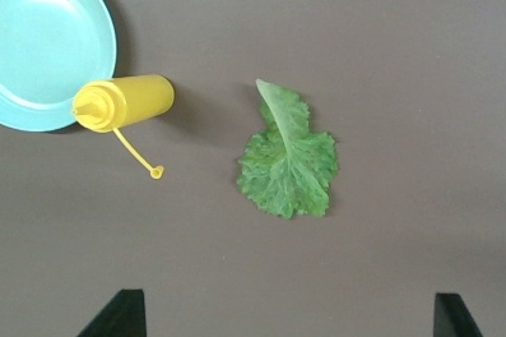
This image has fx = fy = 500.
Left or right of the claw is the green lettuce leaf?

left

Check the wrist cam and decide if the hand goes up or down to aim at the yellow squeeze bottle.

up

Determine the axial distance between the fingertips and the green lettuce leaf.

roughly 0.401 m

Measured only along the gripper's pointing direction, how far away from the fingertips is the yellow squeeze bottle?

roughly 0.275 m

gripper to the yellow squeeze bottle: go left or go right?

left

